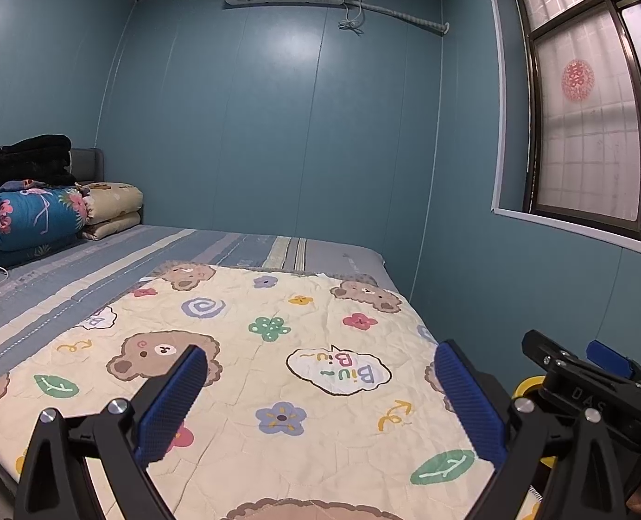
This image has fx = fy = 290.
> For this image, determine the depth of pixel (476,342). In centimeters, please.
Around 103.1 cm.
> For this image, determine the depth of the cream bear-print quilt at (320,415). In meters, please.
Around 0.395 m.
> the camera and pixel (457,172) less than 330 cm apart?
Yes.
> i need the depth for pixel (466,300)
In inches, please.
Around 46.4 in.
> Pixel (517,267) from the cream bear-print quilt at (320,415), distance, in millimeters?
Around 847 mm.
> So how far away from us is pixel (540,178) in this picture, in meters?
Around 0.905 m.
